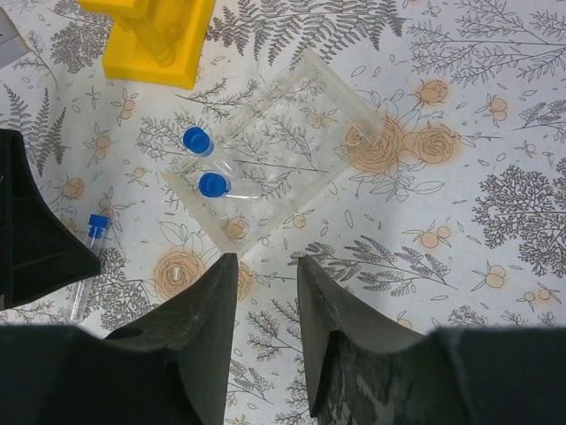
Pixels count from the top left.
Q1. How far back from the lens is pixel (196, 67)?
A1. 30.3 cm

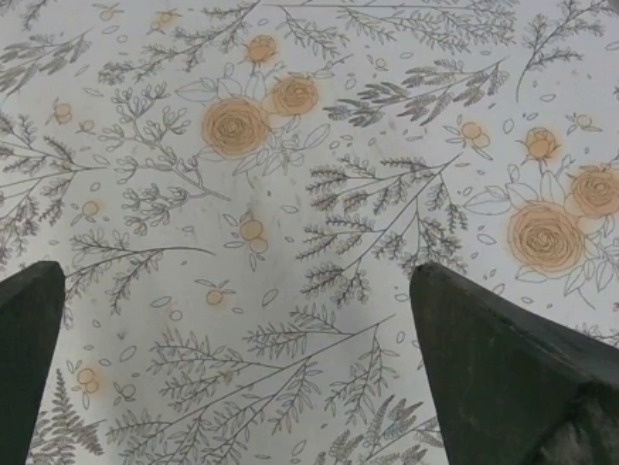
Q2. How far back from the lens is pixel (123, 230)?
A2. 33.7 cm

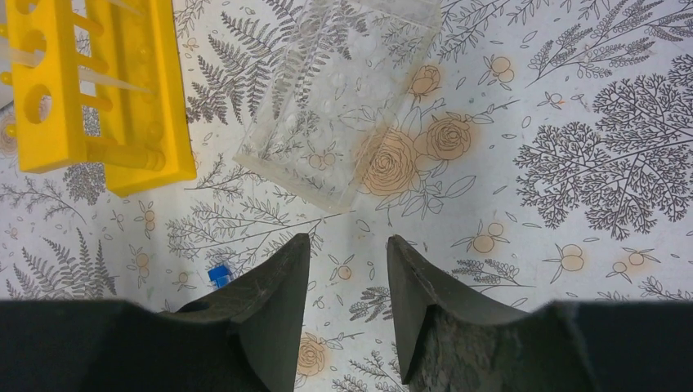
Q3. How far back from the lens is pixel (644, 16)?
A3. 18.9 cm

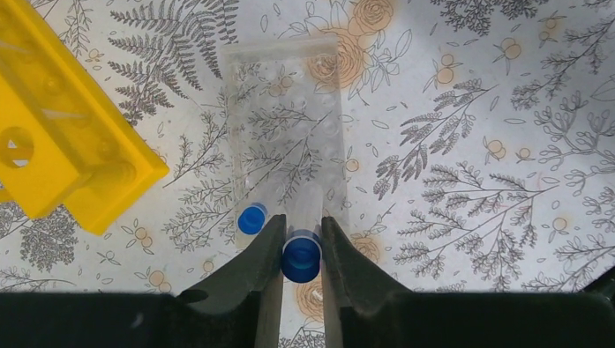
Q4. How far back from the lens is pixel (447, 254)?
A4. 26.8 cm

